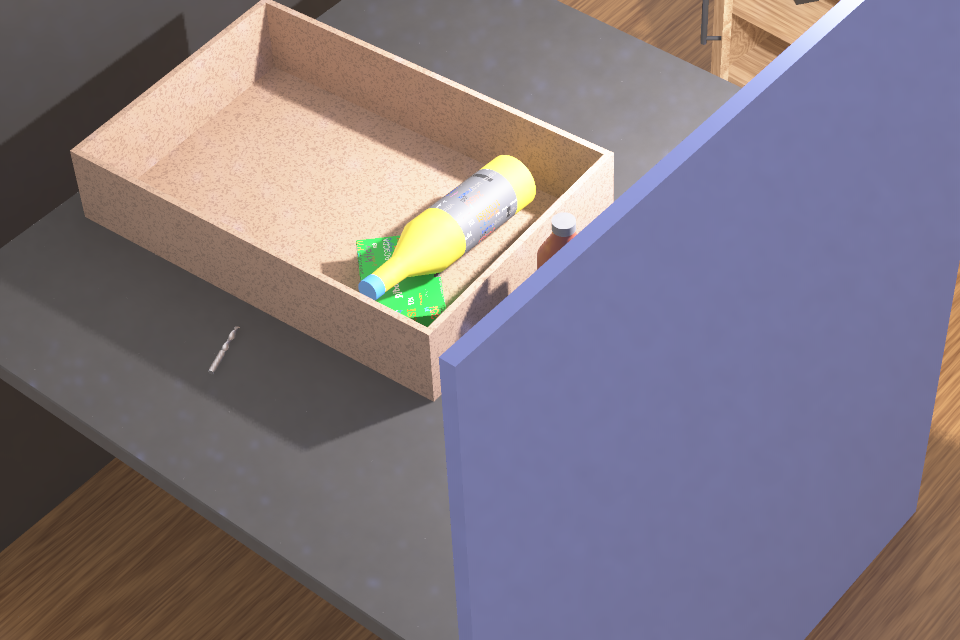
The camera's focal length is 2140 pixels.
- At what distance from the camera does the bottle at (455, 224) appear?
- Around 2.73 m.
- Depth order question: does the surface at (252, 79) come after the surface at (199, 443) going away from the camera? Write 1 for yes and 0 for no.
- 1
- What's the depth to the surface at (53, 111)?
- I'd estimate 3.03 m.
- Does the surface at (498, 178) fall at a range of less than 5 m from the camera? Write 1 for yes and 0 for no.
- 1
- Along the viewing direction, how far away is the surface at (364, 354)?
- Approximately 2.70 m.
